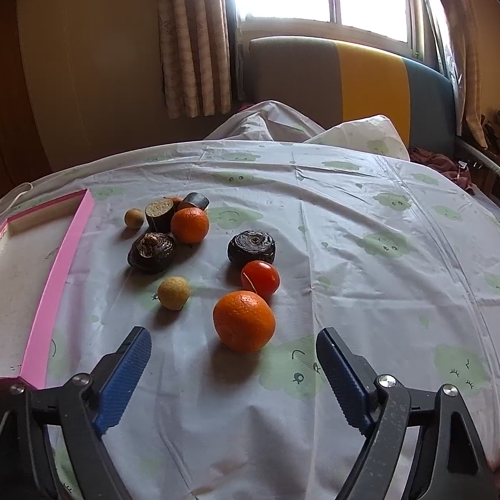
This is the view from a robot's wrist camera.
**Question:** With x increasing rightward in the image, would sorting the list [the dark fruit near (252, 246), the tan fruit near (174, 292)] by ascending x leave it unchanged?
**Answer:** no

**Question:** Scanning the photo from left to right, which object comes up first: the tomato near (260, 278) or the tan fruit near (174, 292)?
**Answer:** the tan fruit

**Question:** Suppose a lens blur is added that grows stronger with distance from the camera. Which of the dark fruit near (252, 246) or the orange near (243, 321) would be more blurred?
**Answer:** the dark fruit

